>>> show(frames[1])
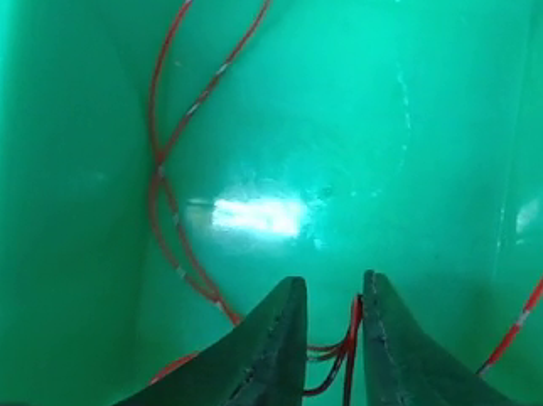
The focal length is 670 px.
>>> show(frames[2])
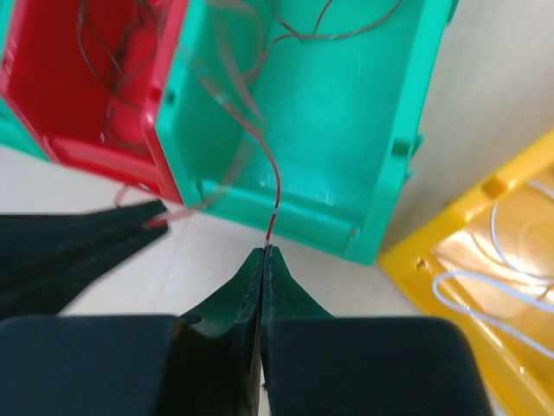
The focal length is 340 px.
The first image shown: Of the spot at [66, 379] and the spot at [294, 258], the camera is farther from the spot at [294, 258].
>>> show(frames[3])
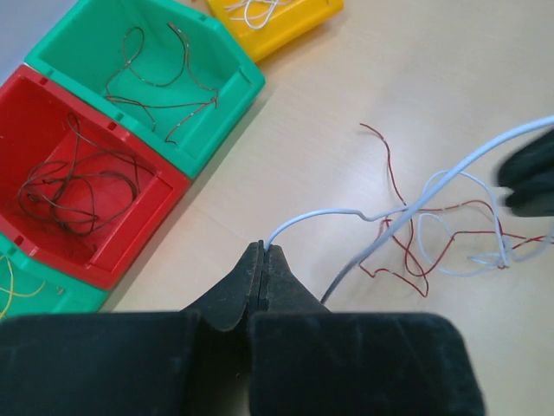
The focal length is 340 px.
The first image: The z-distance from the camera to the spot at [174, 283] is 19 centimetres.
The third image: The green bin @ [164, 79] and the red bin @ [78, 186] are 15 centimetres apart.
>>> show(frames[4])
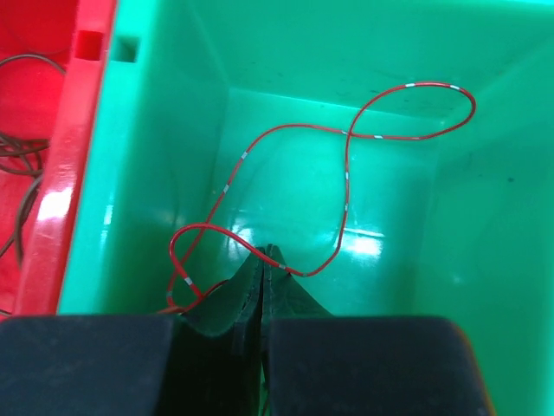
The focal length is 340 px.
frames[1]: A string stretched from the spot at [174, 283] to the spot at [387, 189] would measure 6 centimetres.
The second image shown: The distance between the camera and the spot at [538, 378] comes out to 16 centimetres.
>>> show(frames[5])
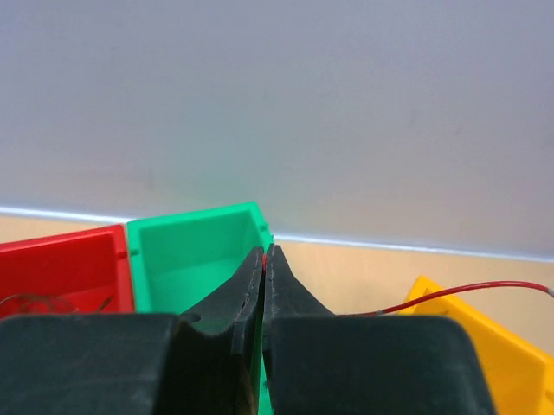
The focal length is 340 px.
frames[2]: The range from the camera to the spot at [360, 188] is 21 centimetres.
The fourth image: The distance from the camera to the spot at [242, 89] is 15 centimetres.
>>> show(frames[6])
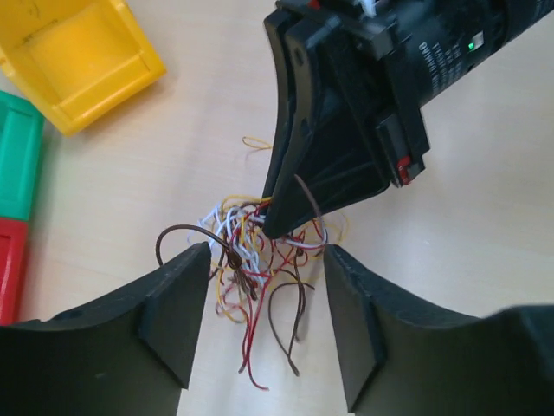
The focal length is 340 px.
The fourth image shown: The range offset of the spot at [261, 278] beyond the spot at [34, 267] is 3 centimetres.
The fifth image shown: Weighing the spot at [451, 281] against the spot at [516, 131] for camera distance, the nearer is the spot at [516, 131].
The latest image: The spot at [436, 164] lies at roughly 32 centimetres from the camera.
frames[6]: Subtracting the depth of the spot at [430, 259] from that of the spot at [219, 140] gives 5 centimetres.
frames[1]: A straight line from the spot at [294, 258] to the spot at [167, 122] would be 5 centimetres long.
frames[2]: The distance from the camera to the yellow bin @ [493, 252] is 19 centimetres.
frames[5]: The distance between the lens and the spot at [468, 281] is 40 centimetres.
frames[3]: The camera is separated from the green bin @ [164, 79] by 37 centimetres.
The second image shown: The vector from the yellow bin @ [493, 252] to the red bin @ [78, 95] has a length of 28 centimetres.
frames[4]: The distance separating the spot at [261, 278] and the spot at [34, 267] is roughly 6 centimetres.
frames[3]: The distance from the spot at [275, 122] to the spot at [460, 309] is 24 centimetres.
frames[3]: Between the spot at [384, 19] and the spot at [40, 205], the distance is 41 centimetres.
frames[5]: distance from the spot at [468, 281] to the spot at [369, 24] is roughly 31 centimetres
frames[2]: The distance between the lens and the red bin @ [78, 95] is 24 centimetres.
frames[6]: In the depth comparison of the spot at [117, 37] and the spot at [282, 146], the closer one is the spot at [282, 146].
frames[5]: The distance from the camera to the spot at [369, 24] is 25 centimetres.
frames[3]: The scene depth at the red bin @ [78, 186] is 35 centimetres.
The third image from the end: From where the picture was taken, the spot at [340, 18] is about 10 centimetres away.
